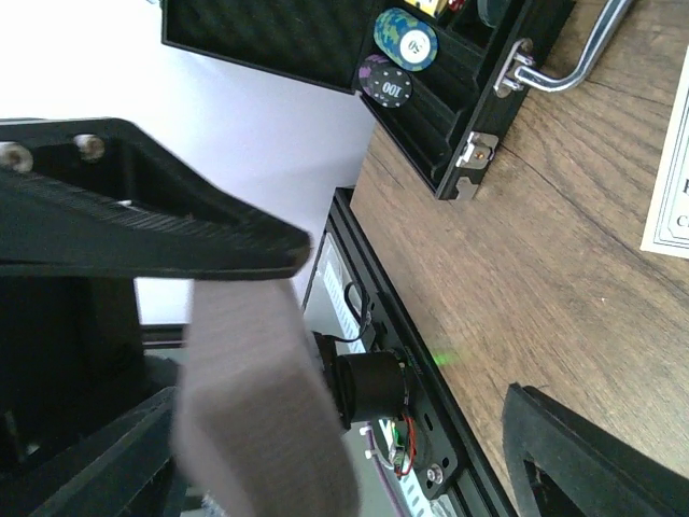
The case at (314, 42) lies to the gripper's left.
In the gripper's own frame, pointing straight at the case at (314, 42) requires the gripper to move up.
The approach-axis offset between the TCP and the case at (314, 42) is 42.0 centimetres.
